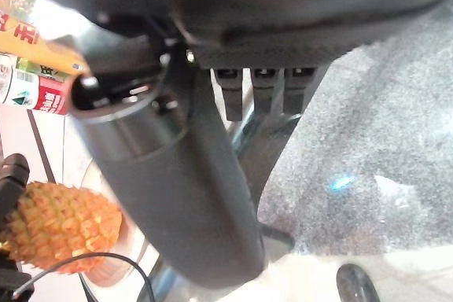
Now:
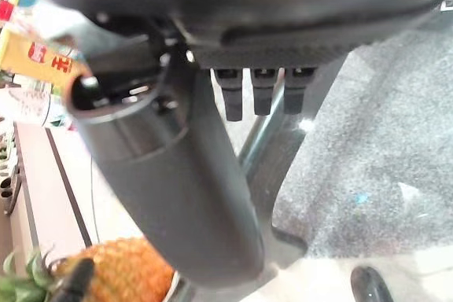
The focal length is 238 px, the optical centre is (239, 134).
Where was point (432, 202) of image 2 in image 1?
[426, 200]
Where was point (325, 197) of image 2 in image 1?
[315, 192]
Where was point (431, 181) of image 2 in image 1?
[427, 178]
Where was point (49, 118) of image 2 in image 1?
[10, 94]
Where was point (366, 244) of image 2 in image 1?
[356, 242]
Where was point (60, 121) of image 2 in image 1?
[24, 98]
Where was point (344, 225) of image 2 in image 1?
[333, 221]
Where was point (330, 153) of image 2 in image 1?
[323, 146]
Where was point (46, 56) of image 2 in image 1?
[8, 23]
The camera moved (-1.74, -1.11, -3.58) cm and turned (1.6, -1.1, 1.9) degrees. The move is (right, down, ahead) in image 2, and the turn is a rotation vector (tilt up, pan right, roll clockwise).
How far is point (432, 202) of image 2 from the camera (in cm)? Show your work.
Same point in image 1: (426, 200)
Lens distortion: small
Without the rotation = (426, 200) rotated by (-1.6, 1.1, -1.9) degrees = (437, 202)
Disparity in x = 437 − 432 = 5 px, too small to triangulate
Depth ≈ 52.4 cm
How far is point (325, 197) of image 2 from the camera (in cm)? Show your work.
Same point in image 1: (315, 192)
Lens distortion: small
Without the rotation = (315, 192) rotated by (-1.6, 1.1, -1.9) degrees = (323, 197)
Disparity in x = 323 − 325 = -2 px, too small to triangulate
Depth ≈ 64.3 cm
